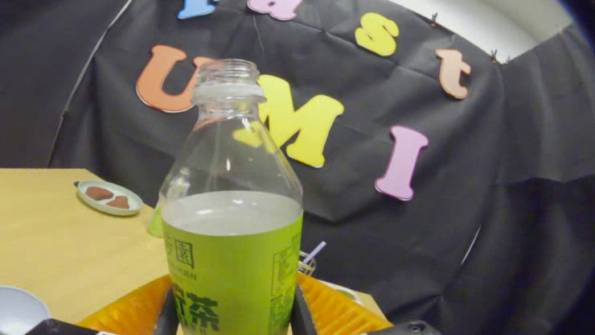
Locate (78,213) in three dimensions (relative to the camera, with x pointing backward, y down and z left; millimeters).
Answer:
(-451, 132, 521)

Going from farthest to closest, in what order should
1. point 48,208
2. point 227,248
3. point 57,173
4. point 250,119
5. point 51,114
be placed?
point 51,114 > point 57,173 > point 48,208 > point 250,119 > point 227,248

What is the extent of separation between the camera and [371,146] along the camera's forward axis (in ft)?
2.83

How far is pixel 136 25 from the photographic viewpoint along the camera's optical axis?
836mm

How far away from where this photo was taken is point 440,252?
2.607ft

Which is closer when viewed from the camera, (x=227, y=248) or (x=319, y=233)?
(x=227, y=248)

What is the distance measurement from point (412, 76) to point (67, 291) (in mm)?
1221

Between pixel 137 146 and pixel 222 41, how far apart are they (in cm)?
57.6

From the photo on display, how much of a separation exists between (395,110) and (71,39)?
137.7 cm

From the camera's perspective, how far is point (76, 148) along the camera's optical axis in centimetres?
79.7

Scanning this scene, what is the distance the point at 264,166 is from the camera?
10.1cm

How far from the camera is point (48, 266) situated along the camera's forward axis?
24.6 cm

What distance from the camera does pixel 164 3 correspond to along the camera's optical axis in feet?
2.86

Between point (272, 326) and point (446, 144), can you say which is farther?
point (446, 144)

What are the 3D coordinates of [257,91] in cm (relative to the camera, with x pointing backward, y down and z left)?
(-10.9, -3.8, 1.6)

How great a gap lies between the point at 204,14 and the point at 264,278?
1.18 metres

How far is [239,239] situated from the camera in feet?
0.29
